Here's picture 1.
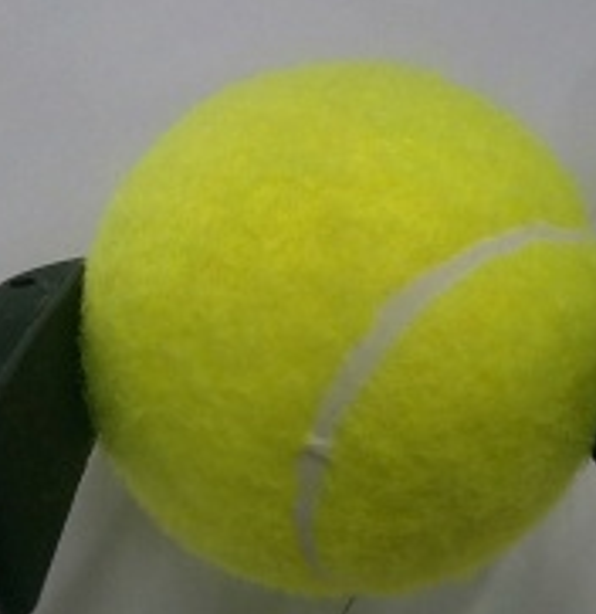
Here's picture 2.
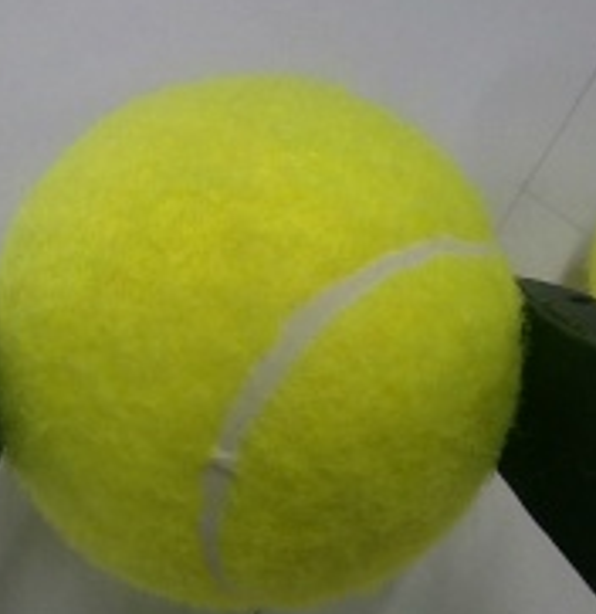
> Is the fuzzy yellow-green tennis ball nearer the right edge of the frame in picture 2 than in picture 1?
no
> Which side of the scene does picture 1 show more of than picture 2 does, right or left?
left
